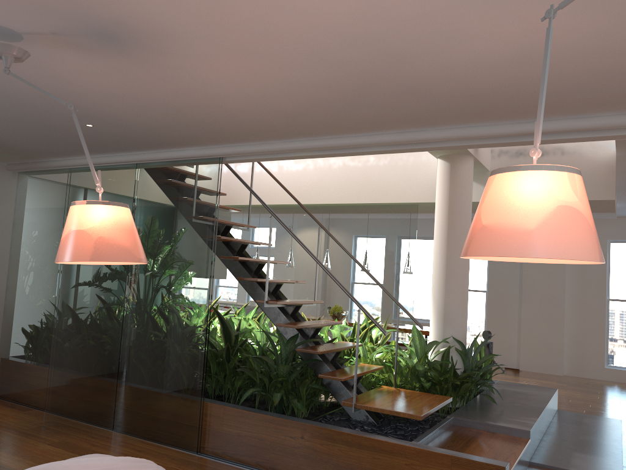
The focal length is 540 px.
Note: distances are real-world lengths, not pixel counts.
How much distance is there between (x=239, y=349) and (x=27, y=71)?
2745mm

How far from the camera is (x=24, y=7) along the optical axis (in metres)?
2.08

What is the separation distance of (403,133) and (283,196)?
3.44 metres

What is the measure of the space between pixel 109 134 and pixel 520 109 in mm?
2842

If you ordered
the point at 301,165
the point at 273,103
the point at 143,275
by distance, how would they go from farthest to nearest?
the point at 301,165, the point at 143,275, the point at 273,103

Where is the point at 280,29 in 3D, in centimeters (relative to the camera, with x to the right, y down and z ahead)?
(-13, -81, 213)

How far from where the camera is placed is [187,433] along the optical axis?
4.16 meters

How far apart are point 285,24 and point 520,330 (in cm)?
885

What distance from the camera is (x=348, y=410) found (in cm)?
407

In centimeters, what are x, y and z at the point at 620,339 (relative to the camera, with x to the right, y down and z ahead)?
(509, 173, 898)

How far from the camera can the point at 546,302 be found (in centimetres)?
939

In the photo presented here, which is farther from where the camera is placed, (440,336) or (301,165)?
(301,165)

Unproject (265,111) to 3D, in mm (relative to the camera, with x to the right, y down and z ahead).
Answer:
(-281, -730, 3213)

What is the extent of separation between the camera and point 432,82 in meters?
2.59

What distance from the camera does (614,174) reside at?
4.98m

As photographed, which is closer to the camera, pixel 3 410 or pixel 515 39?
pixel 515 39

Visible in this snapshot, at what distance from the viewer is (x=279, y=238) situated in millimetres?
6878

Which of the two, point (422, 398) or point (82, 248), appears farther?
point (422, 398)

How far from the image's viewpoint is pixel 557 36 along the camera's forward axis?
2038mm

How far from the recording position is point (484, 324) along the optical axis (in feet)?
33.0

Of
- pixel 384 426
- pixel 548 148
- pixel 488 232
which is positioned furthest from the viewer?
pixel 548 148

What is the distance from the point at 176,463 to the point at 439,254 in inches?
109

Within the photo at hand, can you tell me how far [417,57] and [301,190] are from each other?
14.3 ft
